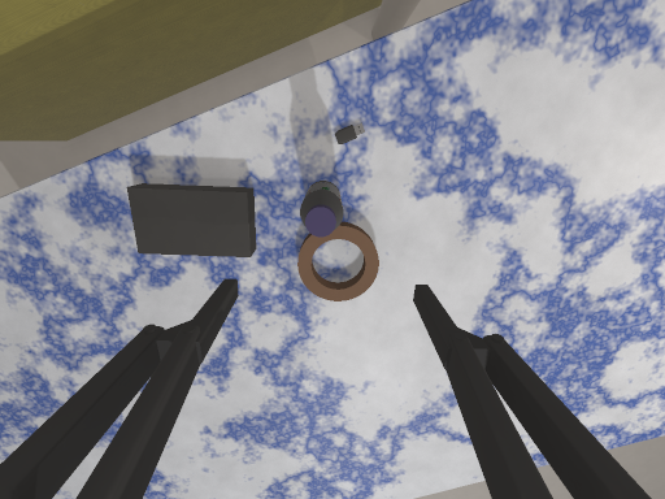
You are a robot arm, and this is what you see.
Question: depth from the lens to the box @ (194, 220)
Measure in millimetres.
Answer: roughly 403 millimetres

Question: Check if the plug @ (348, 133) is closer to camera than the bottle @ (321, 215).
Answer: no

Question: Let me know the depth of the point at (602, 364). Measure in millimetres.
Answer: roughly 527 millimetres

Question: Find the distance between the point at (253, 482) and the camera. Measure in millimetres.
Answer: roughly 614 millimetres

